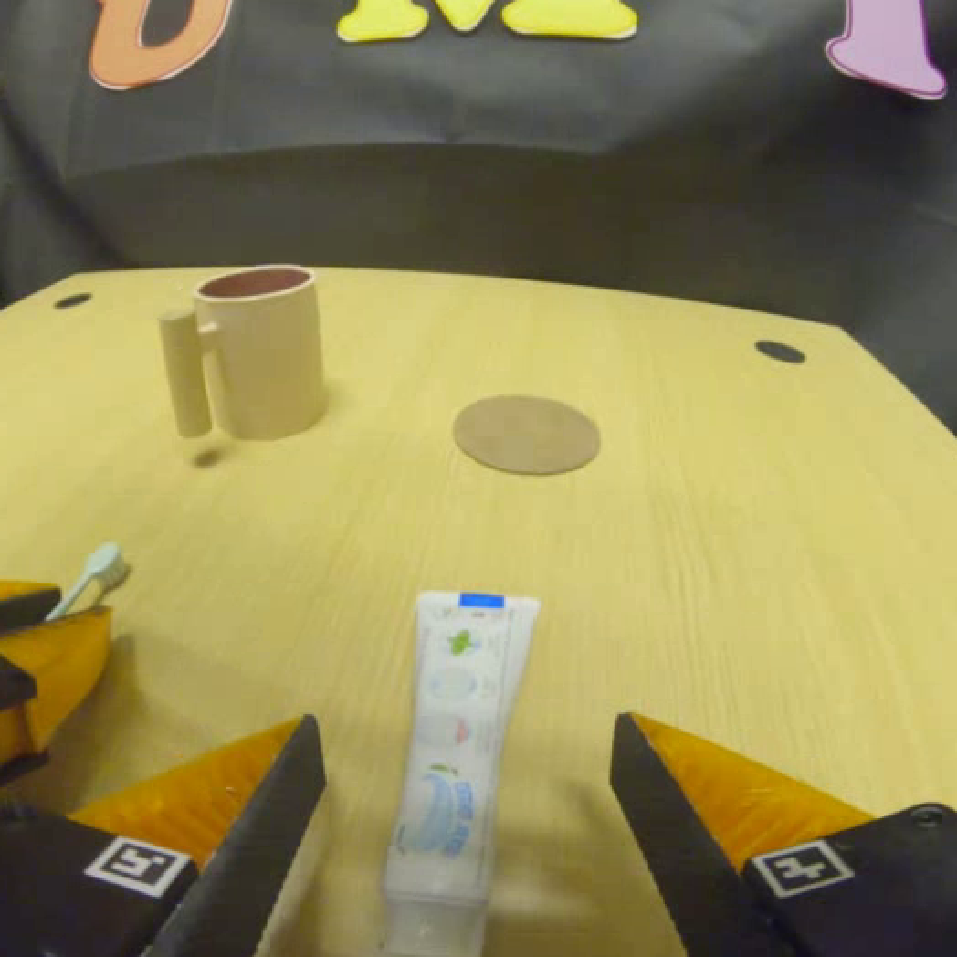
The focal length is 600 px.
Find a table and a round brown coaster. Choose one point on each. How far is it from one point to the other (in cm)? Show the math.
Table: pixel (861, 579), depth ≈ 25.9 cm
Round brown coaster: pixel (526, 435), depth ≈ 36.9 cm
Gap across the image ≈ 18.9 cm
Depth gap = 36.9 − 25.9 = 11.0 cm
Straight-line distance = √(gap across the image² + depth gap²) = √(18.9² + 11.0²) = 21.9 cm
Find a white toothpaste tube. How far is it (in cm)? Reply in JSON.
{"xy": [459, 744], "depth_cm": 18.2}
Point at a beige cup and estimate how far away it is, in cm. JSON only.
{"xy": [258, 351], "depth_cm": 32.2}
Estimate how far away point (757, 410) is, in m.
0.407
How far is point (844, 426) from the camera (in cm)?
39.4
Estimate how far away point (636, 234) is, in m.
0.602
